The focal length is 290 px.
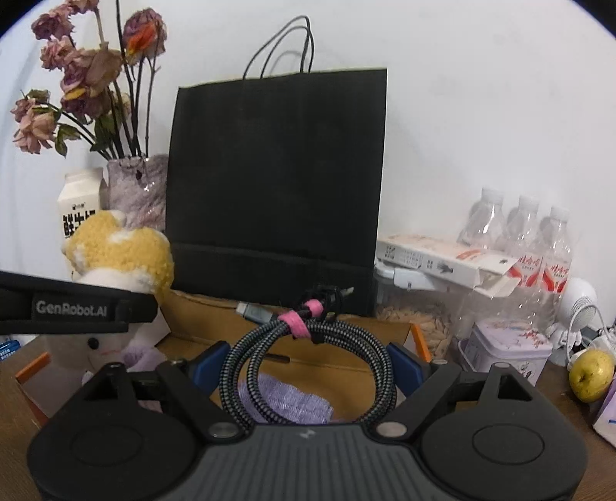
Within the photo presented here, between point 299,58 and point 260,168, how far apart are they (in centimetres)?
21.1

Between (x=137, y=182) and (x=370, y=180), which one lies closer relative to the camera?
(x=370, y=180)

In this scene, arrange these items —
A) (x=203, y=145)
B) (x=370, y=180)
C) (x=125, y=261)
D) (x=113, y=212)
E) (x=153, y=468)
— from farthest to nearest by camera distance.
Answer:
1. (x=203, y=145)
2. (x=370, y=180)
3. (x=113, y=212)
4. (x=125, y=261)
5. (x=153, y=468)

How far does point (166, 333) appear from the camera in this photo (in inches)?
13.60

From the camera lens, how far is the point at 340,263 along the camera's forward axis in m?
0.287

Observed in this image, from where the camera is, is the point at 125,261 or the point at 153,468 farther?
the point at 125,261

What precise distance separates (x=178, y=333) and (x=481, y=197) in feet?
1.502

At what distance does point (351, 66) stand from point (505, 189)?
0.910 ft

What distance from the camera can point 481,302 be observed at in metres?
0.328

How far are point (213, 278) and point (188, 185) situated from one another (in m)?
0.114

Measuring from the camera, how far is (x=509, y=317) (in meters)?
0.324

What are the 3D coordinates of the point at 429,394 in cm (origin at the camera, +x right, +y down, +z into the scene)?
(3.3, 3.2, 7.0)

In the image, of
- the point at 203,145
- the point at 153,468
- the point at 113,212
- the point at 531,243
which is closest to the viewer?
the point at 153,468

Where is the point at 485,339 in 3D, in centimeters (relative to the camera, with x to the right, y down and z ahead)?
(20.3, 7.1, 28.0)

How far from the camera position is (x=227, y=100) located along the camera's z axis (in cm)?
26.5

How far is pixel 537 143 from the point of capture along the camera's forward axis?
28.5 cm

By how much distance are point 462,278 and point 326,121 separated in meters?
0.196

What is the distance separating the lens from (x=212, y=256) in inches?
12.63

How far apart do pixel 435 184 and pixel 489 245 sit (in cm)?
11.0

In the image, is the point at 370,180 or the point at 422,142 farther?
the point at 422,142

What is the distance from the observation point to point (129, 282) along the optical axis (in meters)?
0.156

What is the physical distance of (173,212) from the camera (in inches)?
12.46

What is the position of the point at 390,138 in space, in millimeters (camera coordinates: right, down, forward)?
(110, -187, 342)
